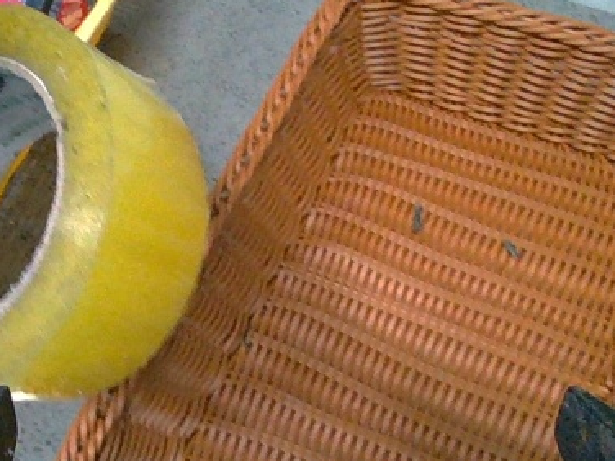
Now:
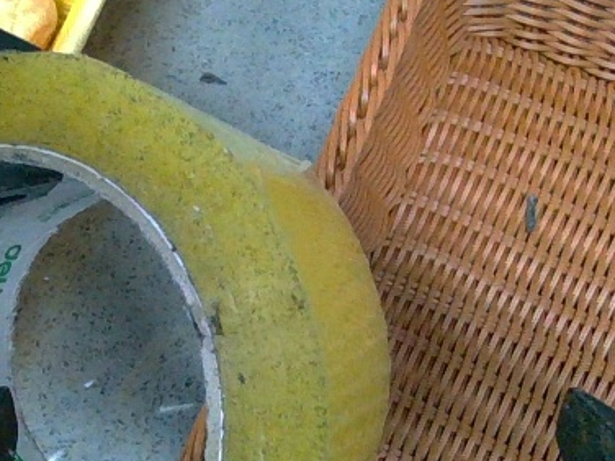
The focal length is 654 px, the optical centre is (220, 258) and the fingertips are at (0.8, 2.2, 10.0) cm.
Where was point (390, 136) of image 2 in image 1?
[298, 153]
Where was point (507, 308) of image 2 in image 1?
[396, 291]
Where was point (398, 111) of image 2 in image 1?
[303, 134]
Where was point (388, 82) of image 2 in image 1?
[287, 107]
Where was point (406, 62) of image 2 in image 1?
[308, 97]
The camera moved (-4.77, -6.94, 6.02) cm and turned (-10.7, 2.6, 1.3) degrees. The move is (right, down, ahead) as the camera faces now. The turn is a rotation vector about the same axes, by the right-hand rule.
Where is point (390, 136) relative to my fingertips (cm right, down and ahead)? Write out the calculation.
Match in image 1: (298, 153)
Lens distortion: small
With the camera's turn undone = (298, 153) rotated by (10.7, -2.6, -1.3) degrees = (267, 22)
Disparity in x = 267 - 390 = -123 px
Pixels from centre = 267 - 220 = 47 px
Depth = (focal length * move right - pixels from centre * move ahead) / disparity = (654 * (-4.77) - 47 * 6.02) / (-123) = (-3119.58 - 282.94) / (-123) = -3402.52 / (-123) = 27.7 cm
Right of the camera = (x - centre x) * depth / focal length = (390 - 220) * 27.7 / 654 = 7.2 cm
Down from the camera = (y - centre y) * depth / focal length = (136 - 258) * 27.7 / 654 = -5.2 cm
Offset = (right, down, depth) - fingertips = (7.2, -5.2, 27.7) - (0.8, 2.2, 10.0) = (6.4, -7.4, 17.7) cm
Between the fingers? no
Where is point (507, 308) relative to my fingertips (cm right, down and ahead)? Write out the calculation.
Match in image 1: (396, 291)
Lens distortion: small
With the camera's turn undone = (396, 291) rotated by (10.7, -2.6, -1.3) degrees = (365, 165)
Disparity in y = 165 - 308 = -143 px
Pixels from centre = 165 - 258 = -93 px
Depth = (focal length * move down - pixels from centre * move ahead) / disparity = (654 * (-6.94) - (-93) * 6.02) / (-143) = (-4538.76 - (-559.86)) / (-143) = -3978.9 / (-143) = 27.8 cm
Right of the camera = (x - centre x) * depth / focal length = (507 - 220) * 27.8 / 654 = 12.2 cm
Down from the camera = (y - centre y) * depth / focal length = (308 - 258) * 27.8 / 654 = 2.1 cm
Offset = (right, down, depth) - fingertips = (12.2, 2.1, 27.8) - (0.8, 2.2, 10.0) = (11.4, -0.1, 17.8) cm
Between the fingers? no
